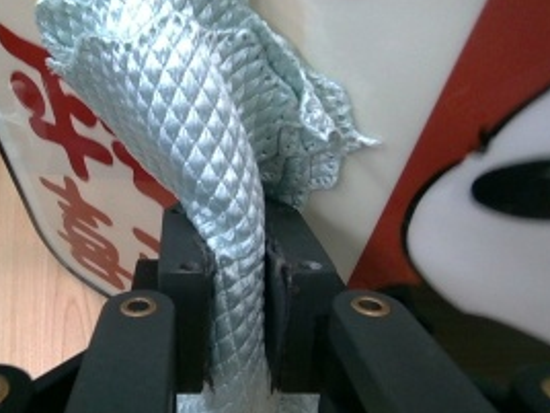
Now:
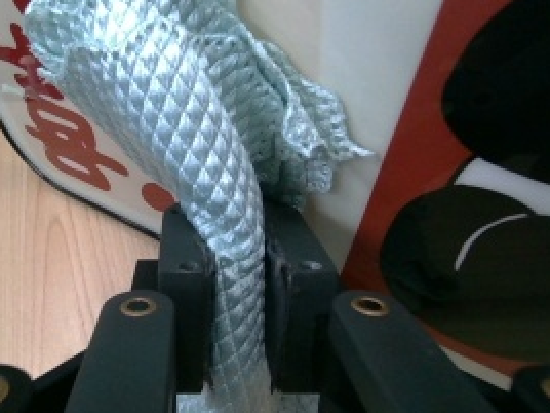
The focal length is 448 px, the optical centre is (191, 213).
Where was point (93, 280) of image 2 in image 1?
hidden
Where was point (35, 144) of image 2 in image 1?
[64, 244]
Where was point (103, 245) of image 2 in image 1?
hidden
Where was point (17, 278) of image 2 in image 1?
[38, 349]
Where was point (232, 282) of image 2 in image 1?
moved
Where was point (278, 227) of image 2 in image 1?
on the gripper
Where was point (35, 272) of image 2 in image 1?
[54, 346]
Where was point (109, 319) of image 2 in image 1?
on the gripper
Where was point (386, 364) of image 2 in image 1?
on the gripper
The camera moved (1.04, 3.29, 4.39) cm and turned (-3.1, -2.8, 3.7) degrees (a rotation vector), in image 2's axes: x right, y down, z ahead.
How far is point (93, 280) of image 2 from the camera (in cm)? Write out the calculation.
Match in image 1: hidden, so can't triangulate
Depth ≈ 16.5 cm
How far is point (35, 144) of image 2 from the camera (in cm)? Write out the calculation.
Match in image 1: (64, 244)
Lens distortion: small
Corrected for the turn = (64, 244) rotated by (3.1, 2.8, -3.7) degrees = (89, 227)
Disparity in y = 227 - 144 = 83 px
Pixels from centre = 227 - 213 = 14 px
Depth = (focal length · move down - pixels from centre · move ahead) / disparity = (448 · 3.29 - 14 · 4.39) / 83 = (1473.92 - 61.46) / 83 = 1412.46 / 83 = 17.0 cm
